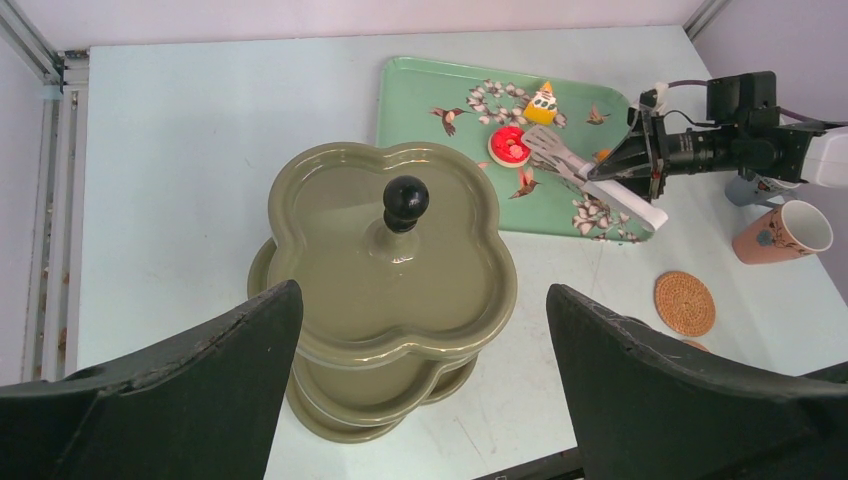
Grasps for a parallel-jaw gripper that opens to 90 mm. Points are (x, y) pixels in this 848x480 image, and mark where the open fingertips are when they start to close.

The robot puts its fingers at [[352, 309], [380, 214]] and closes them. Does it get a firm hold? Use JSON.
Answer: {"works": false, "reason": "finger_hits_object"}

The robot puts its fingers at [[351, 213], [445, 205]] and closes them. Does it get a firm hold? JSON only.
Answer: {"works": true}

